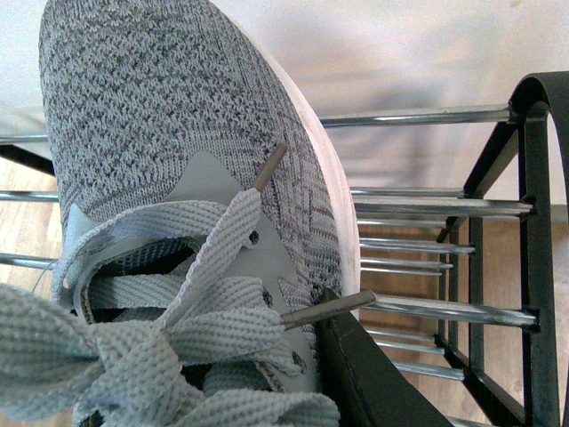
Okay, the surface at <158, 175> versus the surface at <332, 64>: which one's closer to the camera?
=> surface at <158, 175>
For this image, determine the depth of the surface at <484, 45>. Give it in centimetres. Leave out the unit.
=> 22.8
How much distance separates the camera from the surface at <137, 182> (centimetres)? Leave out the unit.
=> 8.9
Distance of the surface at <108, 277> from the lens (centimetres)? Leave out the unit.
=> 7.9
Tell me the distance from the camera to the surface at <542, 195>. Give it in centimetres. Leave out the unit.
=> 17.0
